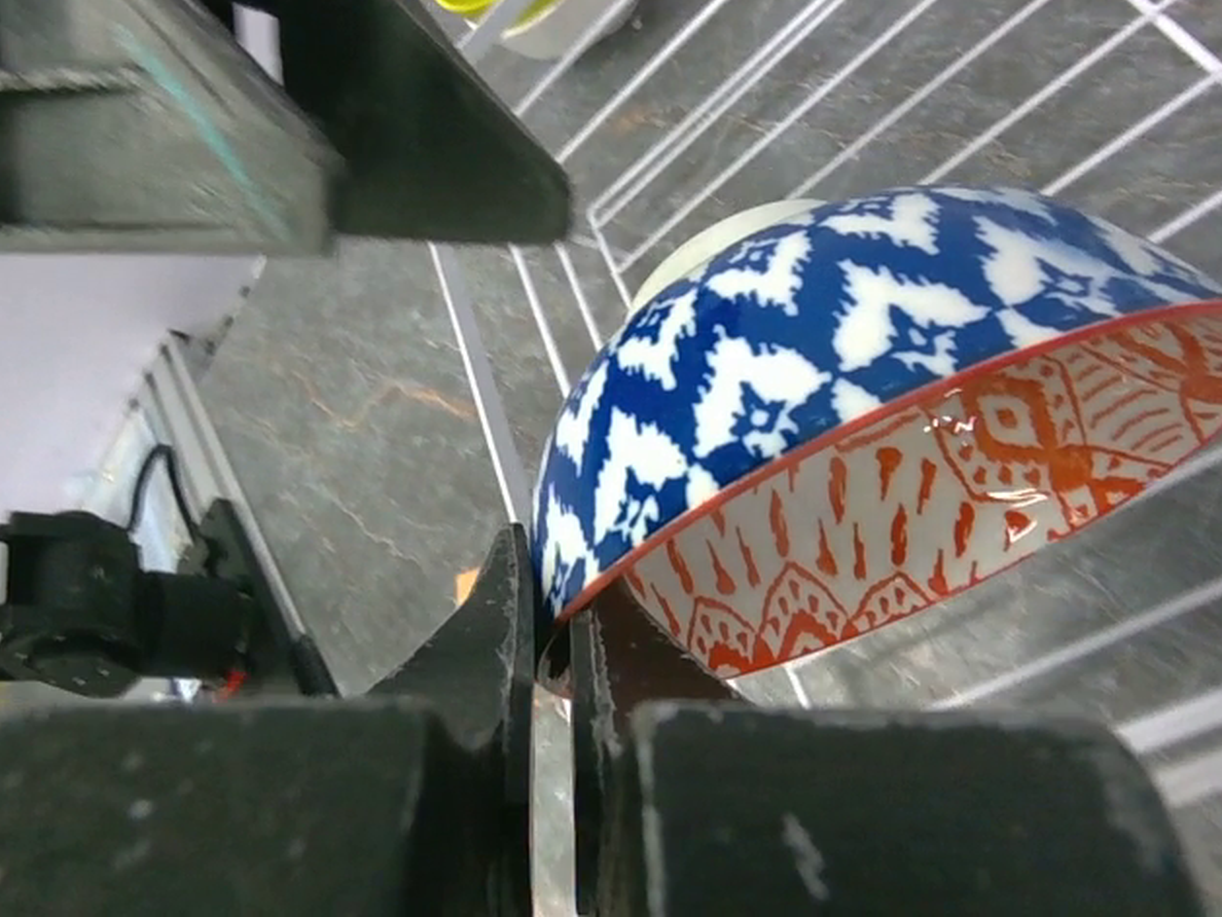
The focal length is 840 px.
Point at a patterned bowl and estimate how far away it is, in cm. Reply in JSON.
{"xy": [933, 370], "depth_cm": 8.5}
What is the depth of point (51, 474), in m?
0.745
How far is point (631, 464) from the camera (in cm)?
10.0
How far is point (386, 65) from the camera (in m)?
0.172
